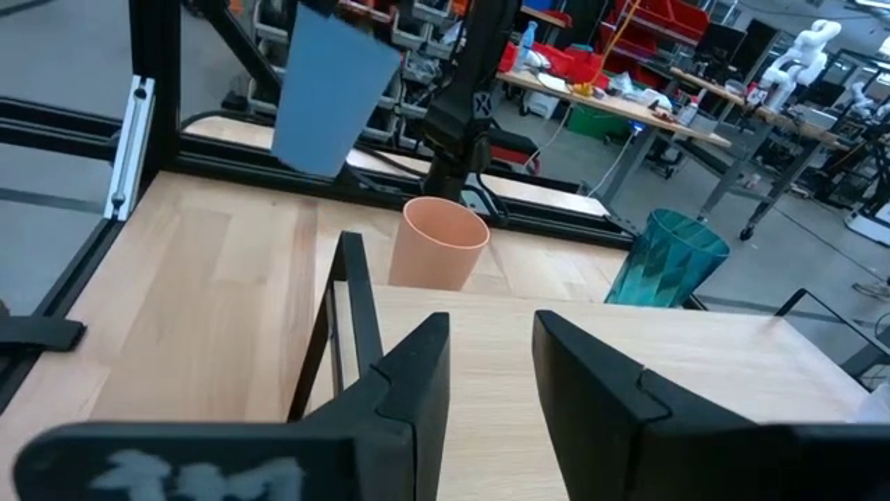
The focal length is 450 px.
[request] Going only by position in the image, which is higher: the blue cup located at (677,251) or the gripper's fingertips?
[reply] the blue cup located at (677,251)
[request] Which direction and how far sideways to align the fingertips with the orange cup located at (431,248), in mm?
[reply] left by 23 mm
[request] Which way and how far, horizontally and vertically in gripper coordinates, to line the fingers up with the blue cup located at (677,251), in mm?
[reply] right by 226 mm, down by 104 mm
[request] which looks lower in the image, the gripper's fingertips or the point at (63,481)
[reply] the point at (63,481)
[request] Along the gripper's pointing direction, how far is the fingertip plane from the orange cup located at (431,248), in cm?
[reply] 23.9 cm
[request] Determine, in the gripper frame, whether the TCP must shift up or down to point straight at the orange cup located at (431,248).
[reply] down
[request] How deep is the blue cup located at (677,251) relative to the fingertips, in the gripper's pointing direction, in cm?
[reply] 33.3 cm
